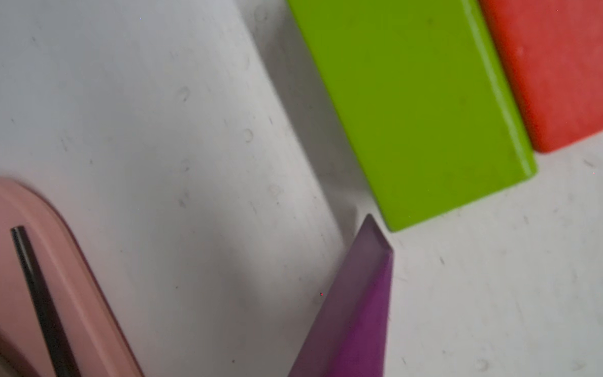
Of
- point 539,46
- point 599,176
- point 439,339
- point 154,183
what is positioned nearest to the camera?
point 539,46

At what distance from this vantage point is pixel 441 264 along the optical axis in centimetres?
9.6

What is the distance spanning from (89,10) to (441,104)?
0.116 meters

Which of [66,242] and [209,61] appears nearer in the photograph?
[209,61]

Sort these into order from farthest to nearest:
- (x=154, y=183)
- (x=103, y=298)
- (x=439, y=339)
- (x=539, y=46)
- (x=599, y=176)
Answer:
(x=103, y=298) > (x=154, y=183) > (x=439, y=339) > (x=599, y=176) > (x=539, y=46)

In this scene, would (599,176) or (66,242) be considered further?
(66,242)

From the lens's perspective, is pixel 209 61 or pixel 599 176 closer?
pixel 599 176

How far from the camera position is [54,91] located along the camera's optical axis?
5.17 inches

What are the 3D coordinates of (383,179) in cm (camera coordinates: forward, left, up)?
(6.8, -1.7, 0.2)

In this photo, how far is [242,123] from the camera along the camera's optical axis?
10.8 centimetres

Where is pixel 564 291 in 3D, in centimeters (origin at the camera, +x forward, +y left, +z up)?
(8.6, -7.1, -2.6)

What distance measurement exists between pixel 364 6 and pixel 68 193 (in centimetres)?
13.2

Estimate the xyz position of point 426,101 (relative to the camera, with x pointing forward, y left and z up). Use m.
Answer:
(0.062, -0.023, 0.015)

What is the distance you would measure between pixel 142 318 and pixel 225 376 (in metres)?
0.041

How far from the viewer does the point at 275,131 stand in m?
0.105

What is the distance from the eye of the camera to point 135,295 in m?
0.141

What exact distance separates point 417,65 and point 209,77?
0.226 feet

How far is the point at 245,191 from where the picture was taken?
4.46 inches

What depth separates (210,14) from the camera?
105mm

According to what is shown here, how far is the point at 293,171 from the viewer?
4.17 inches

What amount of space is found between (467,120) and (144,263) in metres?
0.123

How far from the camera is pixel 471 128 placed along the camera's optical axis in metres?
0.060

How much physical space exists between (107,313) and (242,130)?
98mm
